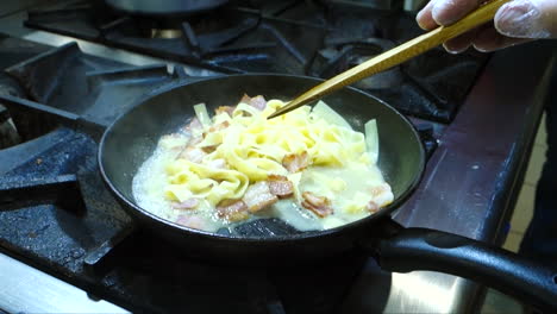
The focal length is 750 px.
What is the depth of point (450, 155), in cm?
79.3
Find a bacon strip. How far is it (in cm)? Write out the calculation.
Pixel: (258, 196)
Edges: (245, 203), (269, 190)
Span in pixels = sqrt((269 - 245)^2 + (203 - 190)^2) = 27 px
Actual span ≈ 2.5 cm
Depth = focal length * actual span / span in pixels = 750 * 2.5 / 27 = 69.4 cm
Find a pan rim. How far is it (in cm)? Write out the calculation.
Pixel: (260, 239)
Edges: (98, 161), (419, 182)
Span in pixels = sqrt((419 - 98)^2 + (182 - 161)^2) = 322 px
Actual span ≈ 24.7 cm
Depth = focal length * actual span / span in pixels = 750 * 24.7 / 322 = 57.5 cm
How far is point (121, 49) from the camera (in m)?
1.012
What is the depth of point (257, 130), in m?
0.786
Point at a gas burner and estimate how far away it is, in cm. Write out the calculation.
Pixel: (354, 58)
Edges: (318, 55), (400, 70)
Span in pixels = sqrt((400 - 318)^2 + (70 - 55)^2) = 83 px
Actual span ≈ 10.4 cm
Depth = focal length * actual span / span in pixels = 750 * 10.4 / 83 = 94.0 cm
